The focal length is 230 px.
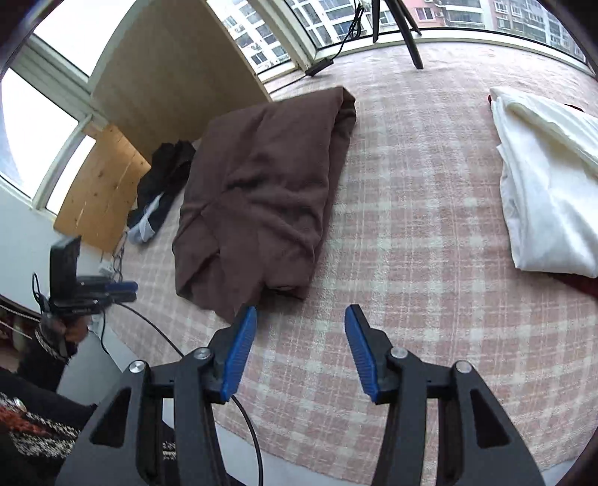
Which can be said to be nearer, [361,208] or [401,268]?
[401,268]

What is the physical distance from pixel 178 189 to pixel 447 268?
1.605ft

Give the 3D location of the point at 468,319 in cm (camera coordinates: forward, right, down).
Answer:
(13.3, 12.7, 5.2)

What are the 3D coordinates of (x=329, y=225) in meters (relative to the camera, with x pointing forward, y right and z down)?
(0.228, 0.030, -0.025)

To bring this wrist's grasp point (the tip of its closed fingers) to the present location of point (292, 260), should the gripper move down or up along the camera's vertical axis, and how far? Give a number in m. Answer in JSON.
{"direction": "up", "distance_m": 0.028}

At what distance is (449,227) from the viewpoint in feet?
0.55

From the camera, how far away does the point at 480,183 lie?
163mm

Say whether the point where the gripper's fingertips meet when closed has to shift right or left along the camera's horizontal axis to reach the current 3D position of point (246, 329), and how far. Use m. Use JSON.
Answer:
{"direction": "left", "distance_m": 0.025}

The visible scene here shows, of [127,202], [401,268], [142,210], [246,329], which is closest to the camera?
[246,329]

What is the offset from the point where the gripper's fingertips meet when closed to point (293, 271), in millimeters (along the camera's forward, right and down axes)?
(68, -5, -18)

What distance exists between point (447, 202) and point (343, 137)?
14.2cm

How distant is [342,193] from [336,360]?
0.17 m

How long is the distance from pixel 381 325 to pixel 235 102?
19.21 inches

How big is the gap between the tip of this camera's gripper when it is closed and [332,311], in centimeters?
7.1

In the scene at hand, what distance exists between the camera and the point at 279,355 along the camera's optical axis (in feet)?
0.65

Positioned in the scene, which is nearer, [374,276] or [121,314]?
[374,276]

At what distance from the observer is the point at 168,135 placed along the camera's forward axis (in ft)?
1.67

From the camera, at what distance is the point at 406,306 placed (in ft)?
0.54

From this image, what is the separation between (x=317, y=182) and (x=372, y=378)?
0.19m

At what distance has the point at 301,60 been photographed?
370 millimetres

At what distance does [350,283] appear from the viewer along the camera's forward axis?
19.4cm

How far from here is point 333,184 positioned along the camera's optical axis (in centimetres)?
23.6

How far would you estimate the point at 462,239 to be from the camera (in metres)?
0.16

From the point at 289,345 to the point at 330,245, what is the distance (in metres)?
0.10

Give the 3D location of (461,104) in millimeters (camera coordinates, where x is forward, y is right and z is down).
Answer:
(198, 211, -190)

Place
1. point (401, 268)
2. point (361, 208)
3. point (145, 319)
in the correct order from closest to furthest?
point (401, 268) → point (361, 208) → point (145, 319)

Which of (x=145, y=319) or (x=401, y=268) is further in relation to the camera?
(x=145, y=319)
